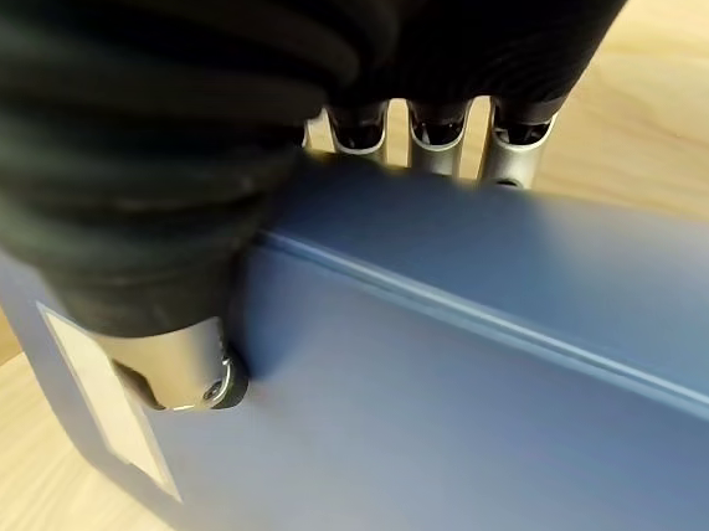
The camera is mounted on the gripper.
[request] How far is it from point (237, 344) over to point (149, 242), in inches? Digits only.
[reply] 1.4
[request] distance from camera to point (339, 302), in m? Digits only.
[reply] 0.074
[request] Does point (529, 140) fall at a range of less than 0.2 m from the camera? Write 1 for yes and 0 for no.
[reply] 1
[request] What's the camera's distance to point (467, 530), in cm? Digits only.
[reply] 8.1
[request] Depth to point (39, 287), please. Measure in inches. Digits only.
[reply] 4.9
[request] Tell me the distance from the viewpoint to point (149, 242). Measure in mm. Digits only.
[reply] 61
